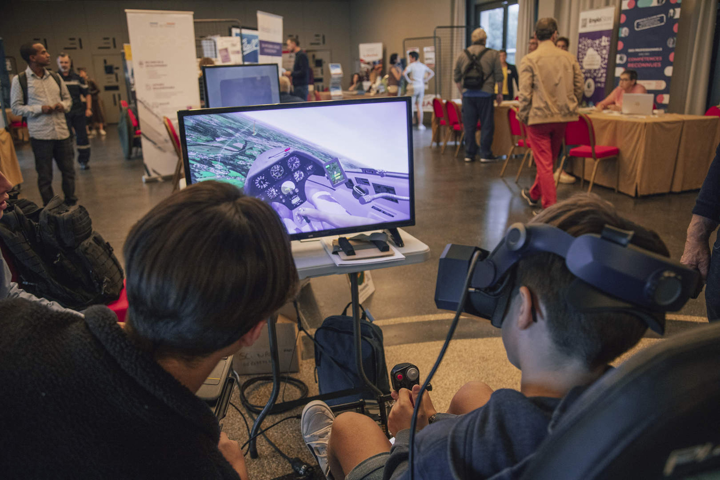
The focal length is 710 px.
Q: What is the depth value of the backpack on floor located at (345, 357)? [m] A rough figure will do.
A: 3.3
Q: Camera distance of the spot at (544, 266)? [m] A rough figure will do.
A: 1.7
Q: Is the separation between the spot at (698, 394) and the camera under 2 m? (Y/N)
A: Y
